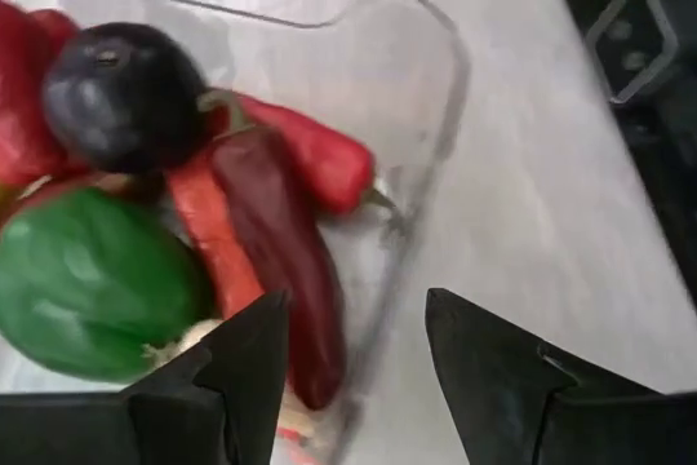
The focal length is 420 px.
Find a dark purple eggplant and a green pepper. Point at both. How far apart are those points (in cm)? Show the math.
Dark purple eggplant: pixel (123, 89), depth ~ 15.3 cm
Green pepper: pixel (89, 284), depth ~ 14.6 cm
Difference in the image plane ~ 7.2 cm
Depth difference = 15.3 - 14.6 = 0.7 cm
Total distance = sqrt(difference in the image plane**2 + depth difference**2) = sqrt(7.2**2 + 0.7**2) = 7.2 cm
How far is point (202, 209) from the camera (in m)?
0.173
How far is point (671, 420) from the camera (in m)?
0.040
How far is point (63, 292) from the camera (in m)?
0.147
